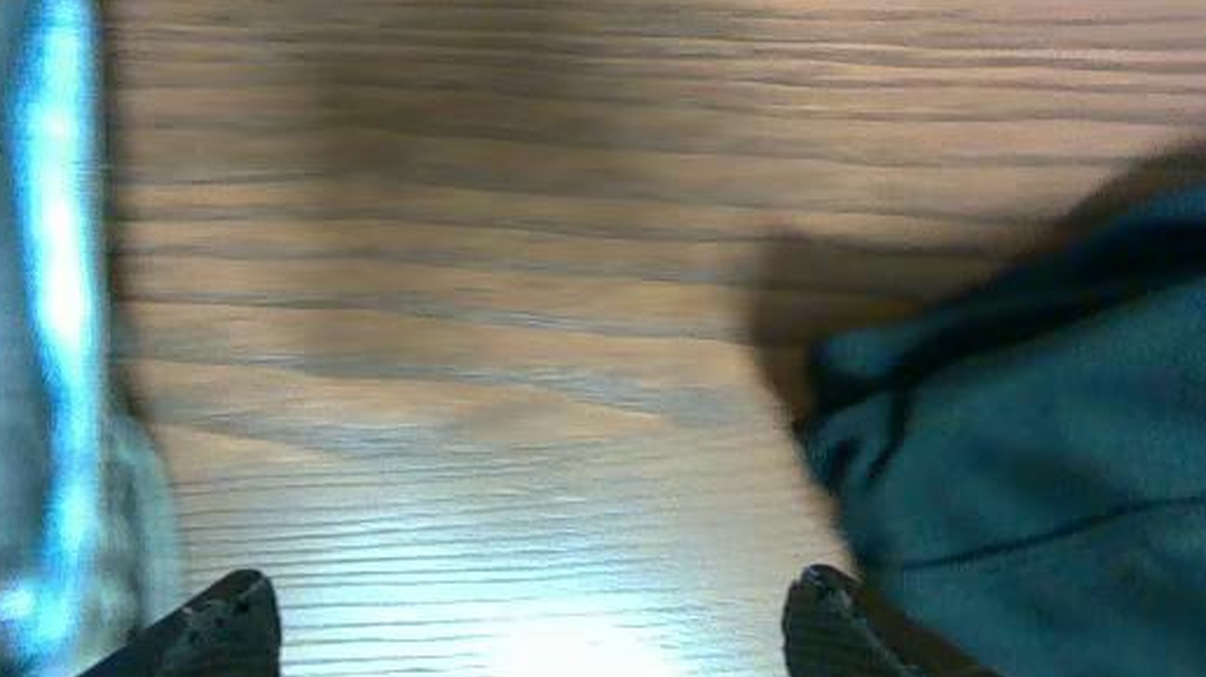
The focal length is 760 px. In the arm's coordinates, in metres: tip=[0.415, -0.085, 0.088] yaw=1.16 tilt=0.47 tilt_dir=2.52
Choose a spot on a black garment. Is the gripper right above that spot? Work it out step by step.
Black garment: pixel (1040, 429)
Going straight down, the gripper lands at: (491, 471)
Gap right in the picture: about 0.145 m
Gap up in the picture: about 0.011 m
Picture right, in the arm's axes = (cos(yaw), sin(yaw)) = (cos(1.16), sin(1.16)) = (0.399, 0.917)
Picture up, in the arm's axes = (-sin(yaw), cos(yaw)) = (-0.917, 0.399)
Move = gap right * picture right + gap up * picture up = 0.145 * (0.399, 0.917) + 0.011 * (-0.917, 0.399) = (0.048, 0.137) m
Goal = tip + move = (0.415, -0.085) + (0.048, 0.137) = (0.463, 0.052) m
Distance to move = sqrt(0.048^2 + 0.137^2) = 0.145 m
Lined up (within 0.02 m)? 0.145 >= 0.02, so no
